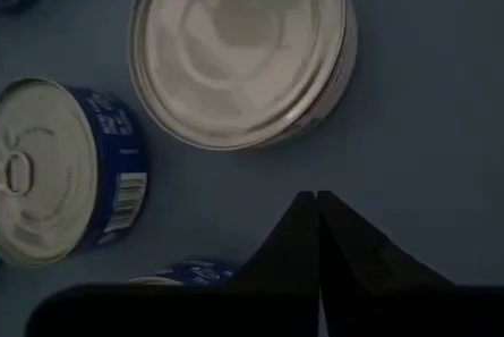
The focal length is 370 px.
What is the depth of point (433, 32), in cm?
14.1
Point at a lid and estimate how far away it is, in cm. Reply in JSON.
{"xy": [237, 28], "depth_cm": 13.6}
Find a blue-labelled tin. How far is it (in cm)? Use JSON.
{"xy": [195, 272], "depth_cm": 15.7}
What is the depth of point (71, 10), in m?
0.208
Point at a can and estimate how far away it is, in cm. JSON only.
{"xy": [61, 173], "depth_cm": 16.4}
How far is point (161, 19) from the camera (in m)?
0.147
